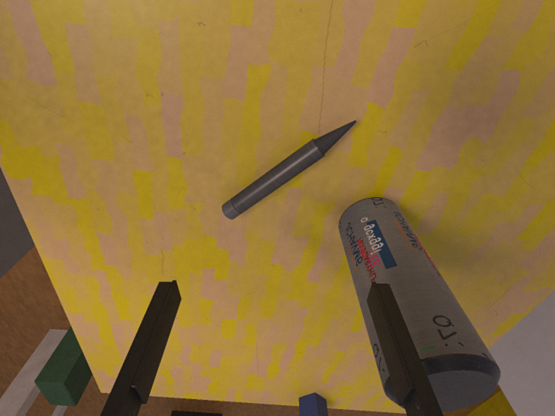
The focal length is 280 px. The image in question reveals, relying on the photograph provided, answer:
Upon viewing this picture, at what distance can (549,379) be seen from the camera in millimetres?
471

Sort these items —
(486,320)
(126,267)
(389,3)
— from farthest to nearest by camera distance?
(486,320)
(126,267)
(389,3)

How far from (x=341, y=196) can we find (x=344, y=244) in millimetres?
39

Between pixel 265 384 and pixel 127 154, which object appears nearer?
pixel 127 154

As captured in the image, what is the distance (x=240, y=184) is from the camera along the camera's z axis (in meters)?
0.221

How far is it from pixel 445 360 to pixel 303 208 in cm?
14.1

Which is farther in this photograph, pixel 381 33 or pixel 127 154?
pixel 127 154

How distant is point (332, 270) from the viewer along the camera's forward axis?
27.7 centimetres

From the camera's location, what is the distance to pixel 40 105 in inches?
7.37

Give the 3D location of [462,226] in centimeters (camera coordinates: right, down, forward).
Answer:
(16.2, 1.6, 24.5)

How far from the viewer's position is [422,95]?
18.3 centimetres

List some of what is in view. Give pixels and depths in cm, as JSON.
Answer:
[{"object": "can", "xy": [420, 303], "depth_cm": 14.2}, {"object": "marker", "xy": [283, 172], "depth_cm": 19.9}, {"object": "block", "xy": [313, 405], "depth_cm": 41.8}]

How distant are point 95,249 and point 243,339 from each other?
0.198 m

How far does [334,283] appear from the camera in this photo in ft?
0.946

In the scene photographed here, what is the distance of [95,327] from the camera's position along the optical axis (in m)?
0.333

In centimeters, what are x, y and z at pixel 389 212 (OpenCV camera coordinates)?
(8.3, 0.3, 20.7)

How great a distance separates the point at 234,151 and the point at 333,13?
0.342 ft

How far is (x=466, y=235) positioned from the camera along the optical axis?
0.824 feet
